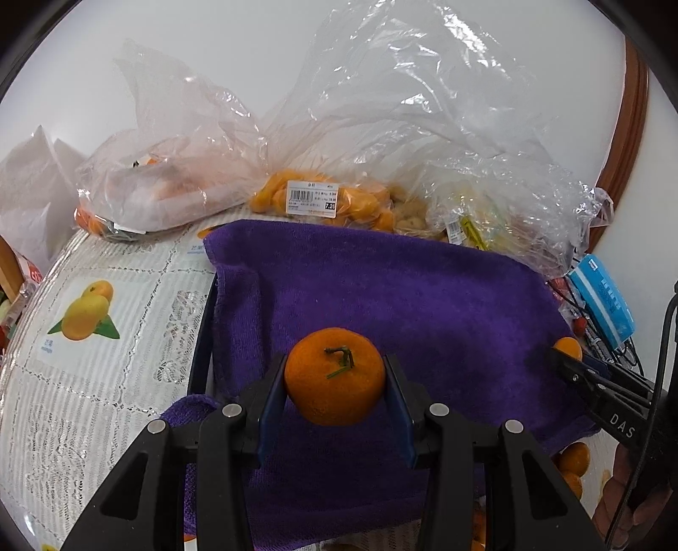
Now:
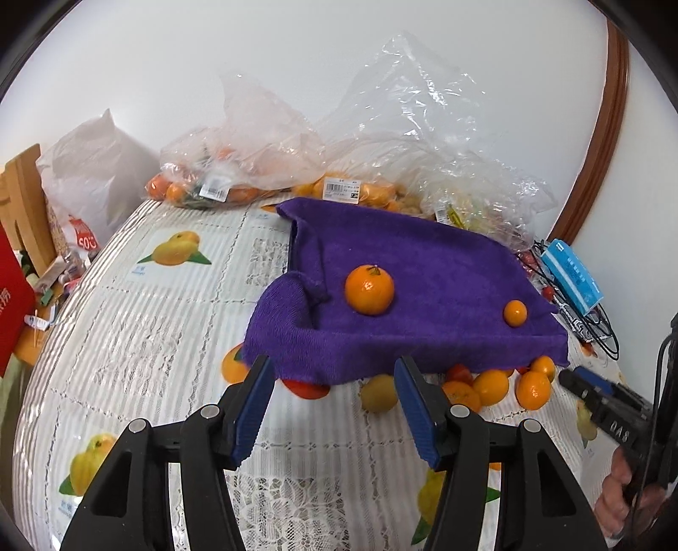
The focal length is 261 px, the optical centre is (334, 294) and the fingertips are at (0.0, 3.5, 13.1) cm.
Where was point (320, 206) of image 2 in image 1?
[273, 231]
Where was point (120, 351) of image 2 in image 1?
[39, 460]
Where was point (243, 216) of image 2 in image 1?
[171, 251]
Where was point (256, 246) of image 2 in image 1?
[177, 306]
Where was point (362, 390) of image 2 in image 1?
out of view
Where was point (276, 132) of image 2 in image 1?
[197, 126]
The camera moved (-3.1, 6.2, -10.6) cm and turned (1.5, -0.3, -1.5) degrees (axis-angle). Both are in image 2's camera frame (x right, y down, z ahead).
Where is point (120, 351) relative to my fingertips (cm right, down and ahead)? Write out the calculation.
Same point in image 1: (39, 460)
Lens distortion: too large to triangulate
Depth by eye ~ 15.4 cm
Right of the camera ~ -17.3 cm
Down from the camera ~ 4.6 cm
Offset = (right, down, depth) - fingertips = (-17.3, 4.6, 15.4) - (0.0, 3.5, 13.1) = (-17.3, 1.1, 2.3) cm
Would the fingertips close on that exact spot? no
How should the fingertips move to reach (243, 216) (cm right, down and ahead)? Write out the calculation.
Same point in image 1: (171, 251)
Lens distortion: too large to triangulate
Depth by eye ~ 31.4 cm
Right of the camera ~ -11.8 cm
Down from the camera ~ -10.1 cm
Offset = (right, down, depth) - fingertips = (-11.8, -10.1, 31.4) - (0.0, 3.5, 13.1) = (-11.8, -13.6, 18.3) cm
Would the fingertips close on that exact spot? no
